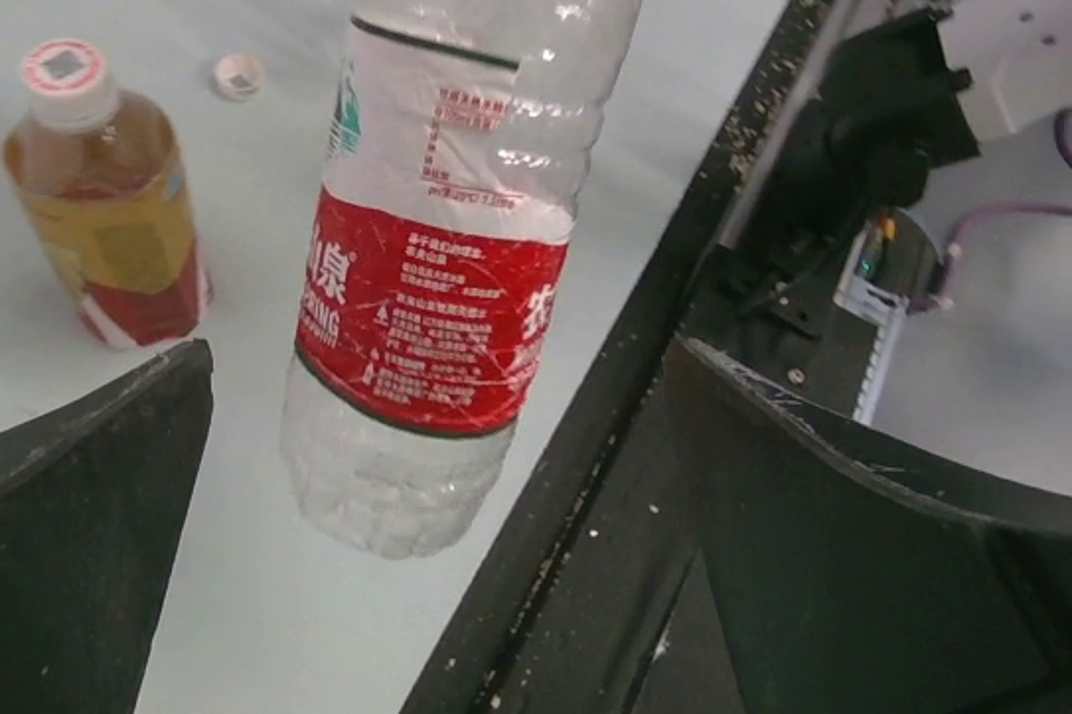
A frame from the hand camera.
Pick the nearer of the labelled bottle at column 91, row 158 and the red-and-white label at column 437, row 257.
red-and-white label
